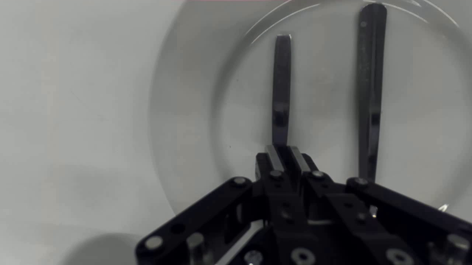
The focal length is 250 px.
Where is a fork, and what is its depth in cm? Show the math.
Pixel: (372, 73)
Endpoints: (356, 91), (381, 93)
Span in pixels = √((381 − 356)² + (93 − 91)²) = 25 px
Real span ≈ 1.6 cm
Distance from the camera = focal length × real span ÷ span in pixels = 250 × 1.6 ÷ 25 = 16.0 cm
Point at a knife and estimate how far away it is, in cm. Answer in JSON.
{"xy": [282, 73], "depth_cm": 17.3}
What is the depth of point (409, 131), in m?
0.171
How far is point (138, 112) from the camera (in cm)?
19.7
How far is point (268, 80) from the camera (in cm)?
17.7
